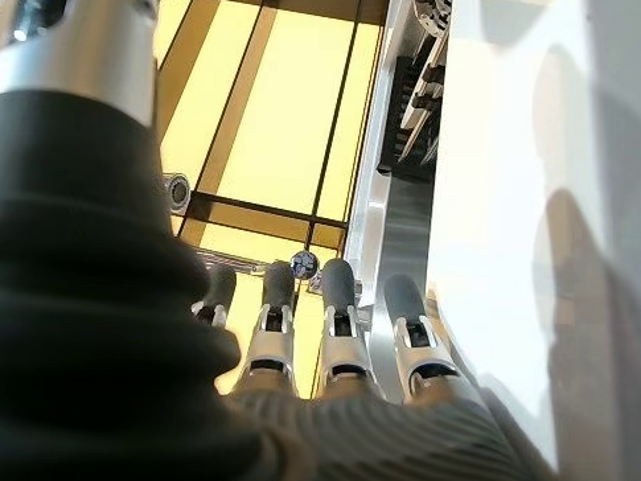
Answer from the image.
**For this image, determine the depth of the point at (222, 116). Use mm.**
807 mm

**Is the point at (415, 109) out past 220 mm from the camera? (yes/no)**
yes

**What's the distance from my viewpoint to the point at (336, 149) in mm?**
785 mm

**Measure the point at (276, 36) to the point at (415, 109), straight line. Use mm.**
561 mm

